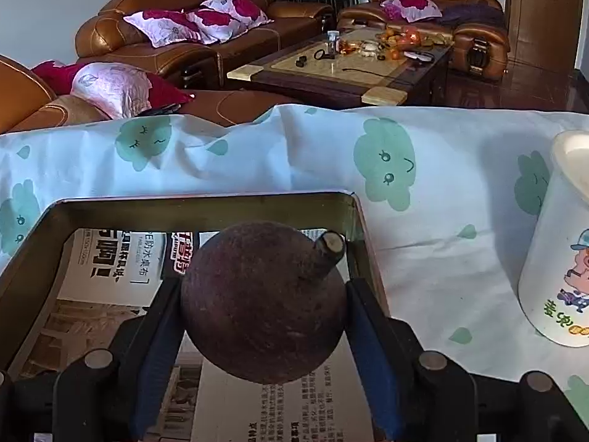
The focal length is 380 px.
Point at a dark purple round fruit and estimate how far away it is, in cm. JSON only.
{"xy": [263, 291], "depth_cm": 9.5}
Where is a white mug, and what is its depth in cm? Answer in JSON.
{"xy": [578, 291], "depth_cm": 13.4}
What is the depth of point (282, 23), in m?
2.920
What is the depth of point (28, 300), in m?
0.194
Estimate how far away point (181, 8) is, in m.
2.626
